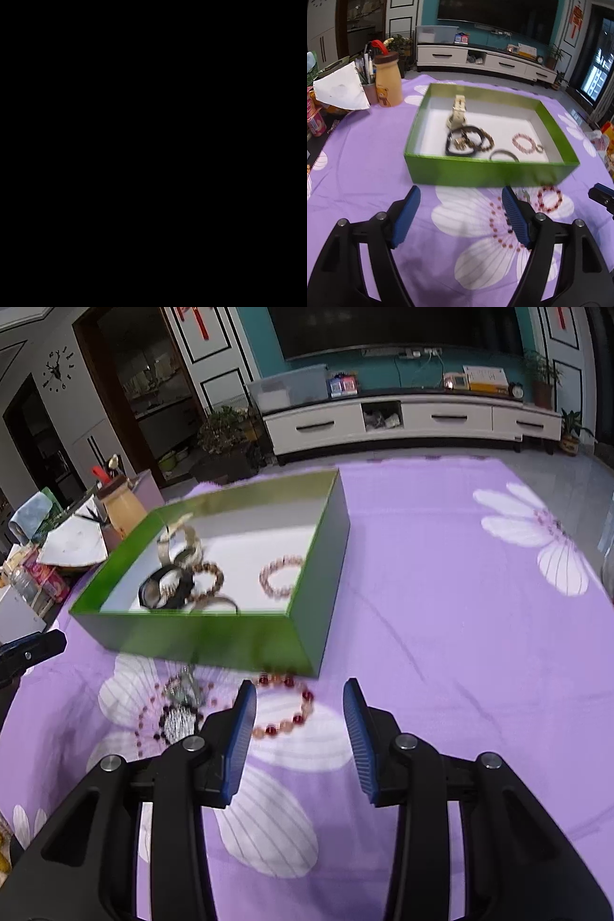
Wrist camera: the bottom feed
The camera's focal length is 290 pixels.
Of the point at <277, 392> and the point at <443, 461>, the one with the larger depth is the point at <277, 392>.
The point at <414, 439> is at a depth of 149 cm.
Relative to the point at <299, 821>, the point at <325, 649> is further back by 8 cm.
